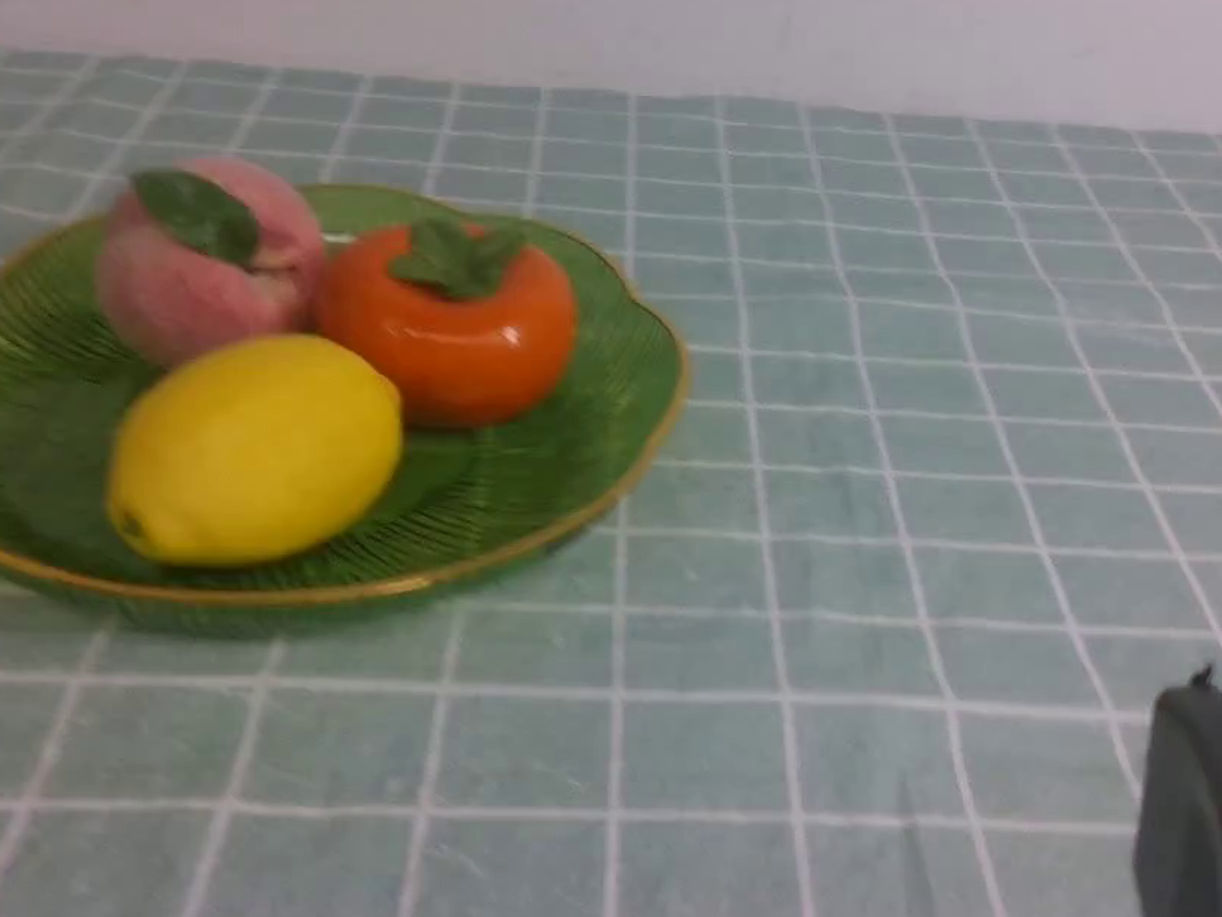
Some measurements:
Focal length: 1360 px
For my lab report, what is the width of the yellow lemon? Roughly 7.9 cm
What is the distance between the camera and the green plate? Roughly 46.4 cm
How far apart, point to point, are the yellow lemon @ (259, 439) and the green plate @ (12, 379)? Roughly 14.4 cm
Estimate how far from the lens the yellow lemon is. Roughly 37.7 cm
